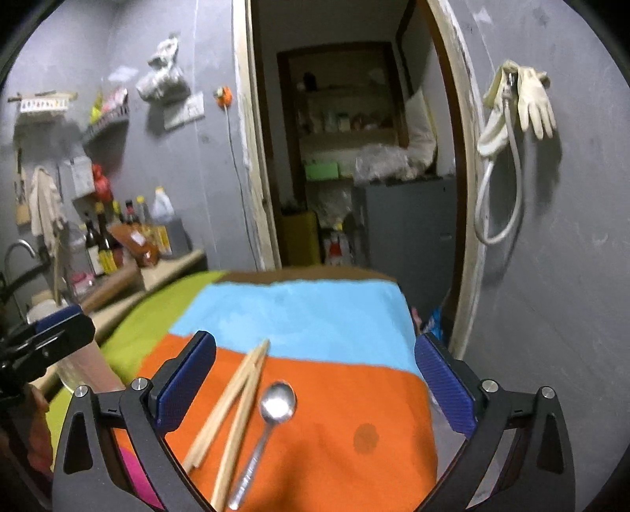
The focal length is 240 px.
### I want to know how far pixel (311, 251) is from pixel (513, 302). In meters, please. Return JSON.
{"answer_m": 1.408}

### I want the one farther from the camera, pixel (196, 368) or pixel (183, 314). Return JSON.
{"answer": "pixel (183, 314)"}

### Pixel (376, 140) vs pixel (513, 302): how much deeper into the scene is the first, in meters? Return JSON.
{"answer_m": 1.152}

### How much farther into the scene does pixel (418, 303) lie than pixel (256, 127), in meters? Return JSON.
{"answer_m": 0.524}

